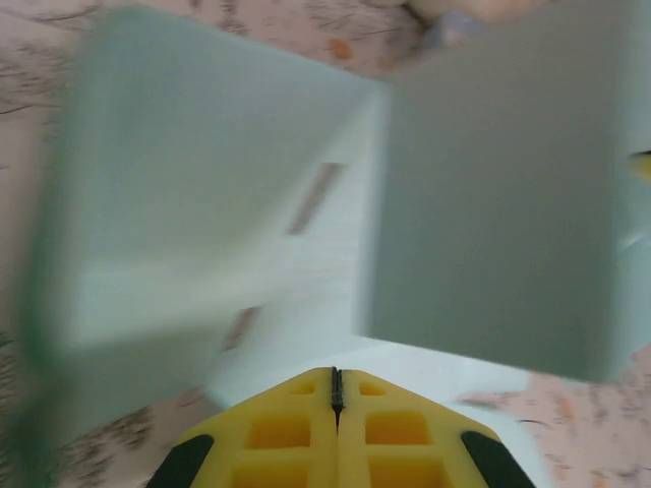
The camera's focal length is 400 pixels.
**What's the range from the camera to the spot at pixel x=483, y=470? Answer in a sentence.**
The z-distance from the camera to the spot at pixel x=483, y=470 is 53 mm.

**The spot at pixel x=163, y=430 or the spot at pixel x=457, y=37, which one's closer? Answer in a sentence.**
Of the spot at pixel x=457, y=37 and the spot at pixel x=163, y=430, the one in front from the camera's view is the spot at pixel x=163, y=430.

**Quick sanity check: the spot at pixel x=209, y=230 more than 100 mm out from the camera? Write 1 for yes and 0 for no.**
1

